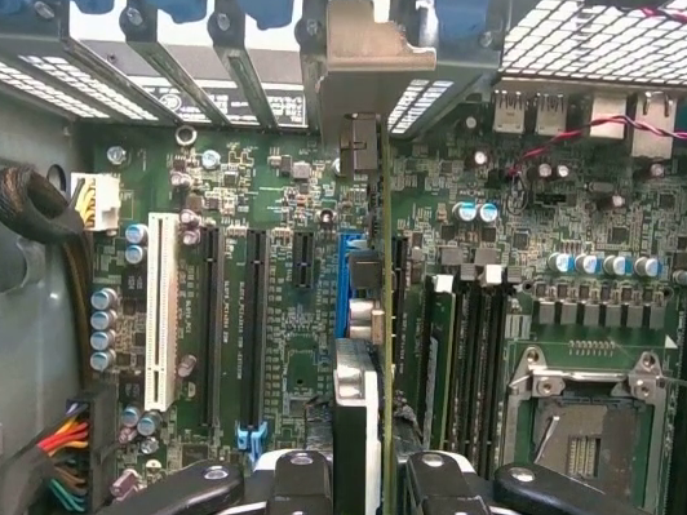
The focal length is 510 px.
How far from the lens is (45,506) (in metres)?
0.188

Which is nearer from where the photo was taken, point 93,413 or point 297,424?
point 93,413

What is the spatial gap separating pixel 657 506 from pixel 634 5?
0.788 feet

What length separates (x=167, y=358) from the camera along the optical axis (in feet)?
0.711

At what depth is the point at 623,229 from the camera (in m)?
0.236

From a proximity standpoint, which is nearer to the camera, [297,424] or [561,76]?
[561,76]

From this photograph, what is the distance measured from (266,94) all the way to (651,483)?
0.249 meters

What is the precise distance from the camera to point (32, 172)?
6.98 inches

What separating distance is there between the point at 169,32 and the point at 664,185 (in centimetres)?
22.3

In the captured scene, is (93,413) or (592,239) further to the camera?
(592,239)

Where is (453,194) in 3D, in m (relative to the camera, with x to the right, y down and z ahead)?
(0.050, -0.029, 0.231)

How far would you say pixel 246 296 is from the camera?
226mm

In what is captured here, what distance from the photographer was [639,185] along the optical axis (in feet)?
0.770

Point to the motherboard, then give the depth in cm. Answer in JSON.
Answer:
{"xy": [270, 334], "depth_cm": 23.1}

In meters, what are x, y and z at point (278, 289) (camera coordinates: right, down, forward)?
(-0.030, 0.015, 0.230)

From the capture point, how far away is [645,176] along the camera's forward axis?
22.8cm

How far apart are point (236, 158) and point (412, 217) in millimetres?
83

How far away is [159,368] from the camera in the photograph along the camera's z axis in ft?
0.706

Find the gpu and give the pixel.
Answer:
[358, 399]
